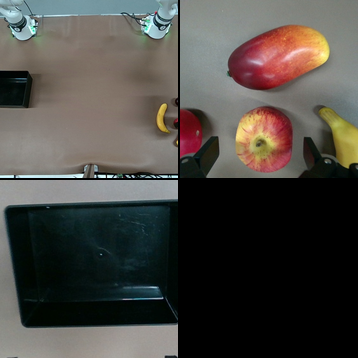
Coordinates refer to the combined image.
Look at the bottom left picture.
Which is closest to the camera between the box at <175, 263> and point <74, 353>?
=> The box at <175, 263>
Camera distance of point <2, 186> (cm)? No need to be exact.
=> 53 centimeters
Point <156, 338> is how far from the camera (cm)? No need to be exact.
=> 61 centimeters
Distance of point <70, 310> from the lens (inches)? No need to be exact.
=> 22 inches
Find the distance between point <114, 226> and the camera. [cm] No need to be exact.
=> 53 centimeters
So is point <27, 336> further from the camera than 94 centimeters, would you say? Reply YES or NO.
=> NO
